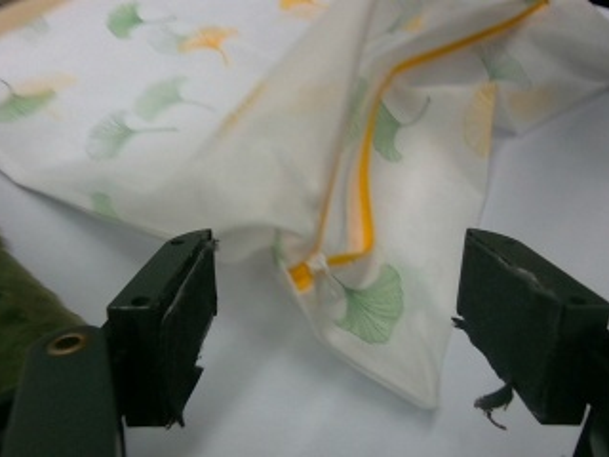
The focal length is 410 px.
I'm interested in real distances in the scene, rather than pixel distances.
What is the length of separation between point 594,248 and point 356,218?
14.1 centimetres

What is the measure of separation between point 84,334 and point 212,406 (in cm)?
14.1

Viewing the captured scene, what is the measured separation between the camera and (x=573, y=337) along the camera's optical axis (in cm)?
6.8

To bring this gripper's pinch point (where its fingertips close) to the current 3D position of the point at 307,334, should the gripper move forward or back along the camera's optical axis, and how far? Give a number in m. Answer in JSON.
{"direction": "forward", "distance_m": 0.098}

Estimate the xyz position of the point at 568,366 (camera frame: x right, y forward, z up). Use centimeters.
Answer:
(4.5, 6.9, -2.3)

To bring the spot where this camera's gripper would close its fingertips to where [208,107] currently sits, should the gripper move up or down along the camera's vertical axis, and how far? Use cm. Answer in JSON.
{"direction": "up", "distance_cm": 9.8}

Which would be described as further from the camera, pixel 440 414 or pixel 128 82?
pixel 128 82

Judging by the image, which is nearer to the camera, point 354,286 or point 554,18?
point 354,286

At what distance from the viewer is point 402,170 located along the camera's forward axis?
27.2 cm

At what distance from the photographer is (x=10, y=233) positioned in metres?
0.247

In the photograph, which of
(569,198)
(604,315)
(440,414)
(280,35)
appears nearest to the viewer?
(604,315)

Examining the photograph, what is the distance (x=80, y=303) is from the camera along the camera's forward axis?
0.726ft

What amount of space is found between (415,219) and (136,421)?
8.16 inches

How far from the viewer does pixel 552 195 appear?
0.864ft

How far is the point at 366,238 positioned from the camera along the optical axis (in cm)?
24.1

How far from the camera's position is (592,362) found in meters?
0.067

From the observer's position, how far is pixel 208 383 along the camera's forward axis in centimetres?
19.8

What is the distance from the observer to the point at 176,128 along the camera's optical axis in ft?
0.973

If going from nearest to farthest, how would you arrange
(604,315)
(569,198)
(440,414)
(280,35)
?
1. (604,315)
2. (440,414)
3. (569,198)
4. (280,35)

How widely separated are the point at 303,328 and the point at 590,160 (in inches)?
9.06

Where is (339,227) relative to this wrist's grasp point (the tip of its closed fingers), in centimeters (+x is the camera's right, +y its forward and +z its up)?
(1.1, 13.1, 0.8)

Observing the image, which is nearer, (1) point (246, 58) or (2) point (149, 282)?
(2) point (149, 282)

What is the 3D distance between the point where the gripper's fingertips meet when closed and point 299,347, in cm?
10.8

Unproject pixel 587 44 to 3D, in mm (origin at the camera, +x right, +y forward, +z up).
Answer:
(244, 352, 159)

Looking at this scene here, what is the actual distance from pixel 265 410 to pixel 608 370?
0.156m

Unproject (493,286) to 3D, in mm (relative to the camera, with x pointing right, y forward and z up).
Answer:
(39, 85, -12)

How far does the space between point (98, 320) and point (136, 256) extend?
4.1 cm
